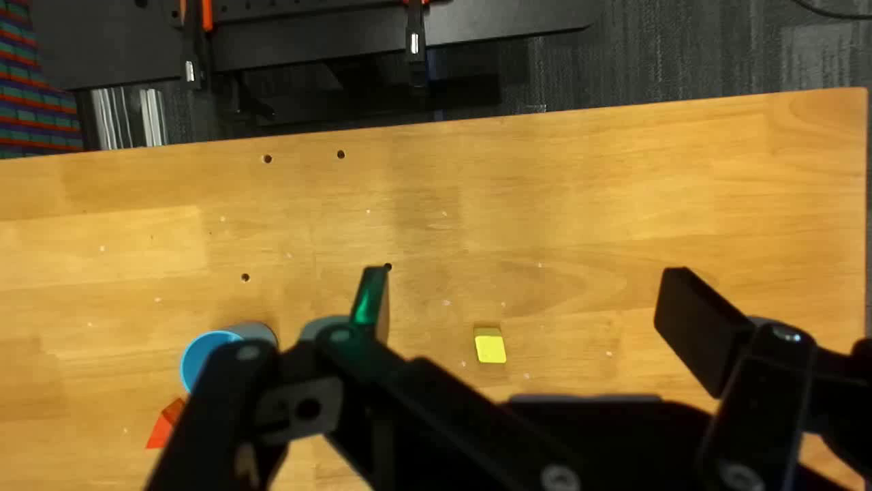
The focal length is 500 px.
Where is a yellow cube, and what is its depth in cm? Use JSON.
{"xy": [488, 335], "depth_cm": 54.4}
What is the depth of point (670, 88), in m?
1.25
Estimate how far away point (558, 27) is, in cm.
52.6
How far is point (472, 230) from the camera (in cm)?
54.7
